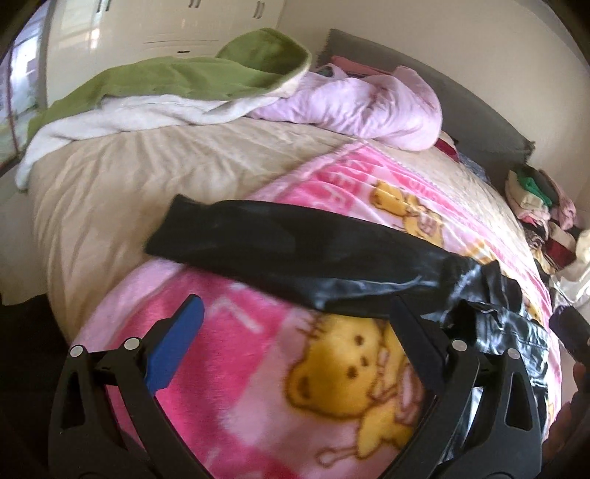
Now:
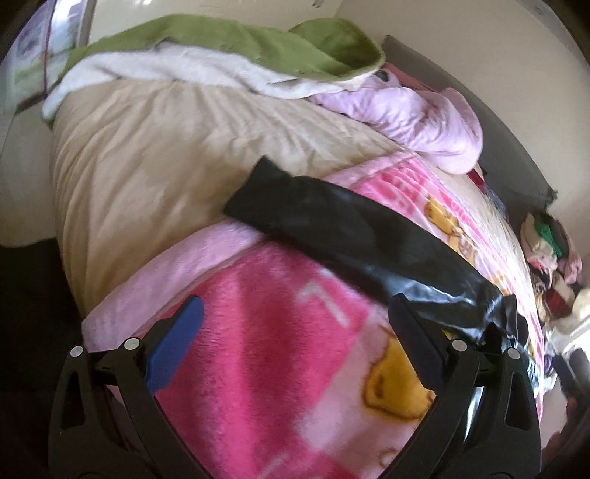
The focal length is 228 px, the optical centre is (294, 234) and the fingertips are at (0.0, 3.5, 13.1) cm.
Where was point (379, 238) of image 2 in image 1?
[300, 242]
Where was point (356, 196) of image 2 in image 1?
[276, 206]
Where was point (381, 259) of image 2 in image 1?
[295, 264]
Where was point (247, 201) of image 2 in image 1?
[163, 238]
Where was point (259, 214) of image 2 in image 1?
[171, 248]
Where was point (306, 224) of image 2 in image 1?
[213, 248]
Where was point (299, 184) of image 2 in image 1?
[210, 211]
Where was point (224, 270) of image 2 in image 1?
[154, 297]
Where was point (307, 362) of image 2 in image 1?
[220, 366]
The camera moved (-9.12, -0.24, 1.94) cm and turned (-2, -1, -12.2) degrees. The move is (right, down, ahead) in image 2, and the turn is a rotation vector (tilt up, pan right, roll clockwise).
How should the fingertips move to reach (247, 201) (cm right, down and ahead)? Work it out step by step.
In image 1: (163, 238)
Lens distortion: too large to triangulate
Depth ≈ 19.5 cm
Right of the camera = (x − centre x) × depth / focal length = (247 − 294) × 19.5 / 228 = -4.0 cm
Down from the camera = (y − centre y) × depth / focal length = (201 − 234) × 19.5 / 228 = -2.8 cm
From the fingertips = (right, down, depth) − fingertips = (-4.0, -2.8, 19.5) − (0.0, 3.5, 13.1) = (-4.0, -6.3, 6.4) cm
Between the fingers? no
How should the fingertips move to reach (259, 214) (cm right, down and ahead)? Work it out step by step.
In image 1: (171, 248)
Lens distortion: too large to triangulate
Depth ≈ 19.3 cm
Right of the camera = (x − centre x) × depth / focal length = (259 − 294) × 19.3 / 228 = -3.0 cm
Down from the camera = (y − centre y) × depth / focal length = (214 − 234) × 19.3 / 228 = -1.7 cm
From the fingertips = (right, down, depth) − fingertips = (-3.0, -1.7, 19.3) − (0.0, 3.5, 13.1) = (-3.0, -5.2, 6.2) cm
Between the fingers? no
